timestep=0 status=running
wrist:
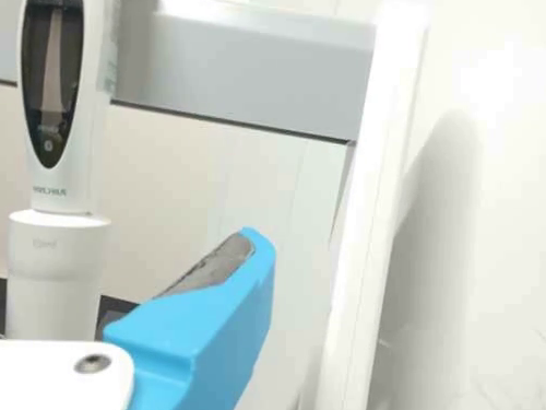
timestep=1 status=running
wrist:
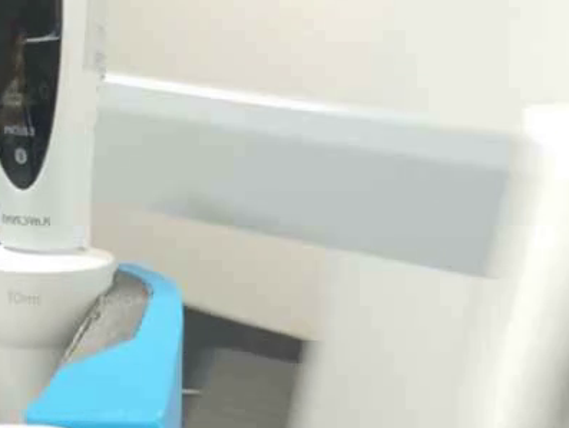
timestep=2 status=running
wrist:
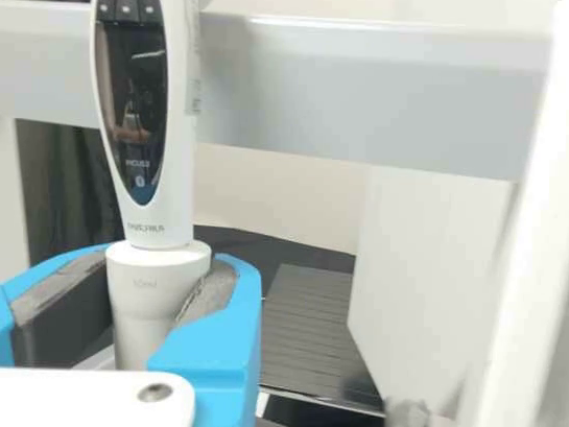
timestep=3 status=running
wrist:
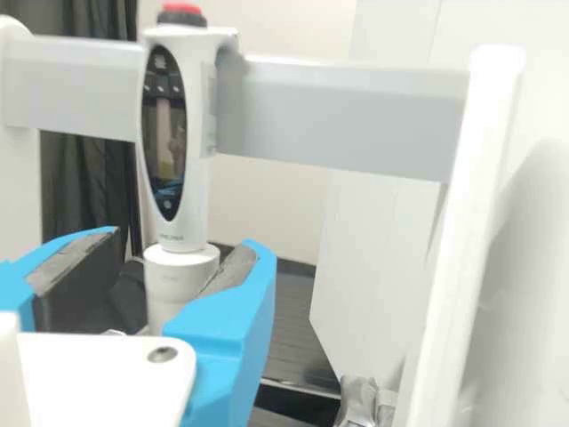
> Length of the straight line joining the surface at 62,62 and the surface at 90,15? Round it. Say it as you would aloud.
Ninety-seven centimetres.
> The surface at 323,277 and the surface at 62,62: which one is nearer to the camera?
The surface at 62,62.
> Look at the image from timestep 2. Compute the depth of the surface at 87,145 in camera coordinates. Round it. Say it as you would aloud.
One hundred fourteen centimetres.
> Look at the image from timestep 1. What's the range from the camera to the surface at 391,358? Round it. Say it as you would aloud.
Forty-one centimetres.
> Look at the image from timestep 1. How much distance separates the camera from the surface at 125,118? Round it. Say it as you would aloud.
Twenty-five centimetres.
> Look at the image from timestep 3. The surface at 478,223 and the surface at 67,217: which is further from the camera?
The surface at 67,217.
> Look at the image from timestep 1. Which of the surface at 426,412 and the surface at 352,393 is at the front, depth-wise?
The surface at 426,412.
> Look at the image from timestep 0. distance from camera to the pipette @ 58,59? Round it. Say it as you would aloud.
Seventeen centimetres.
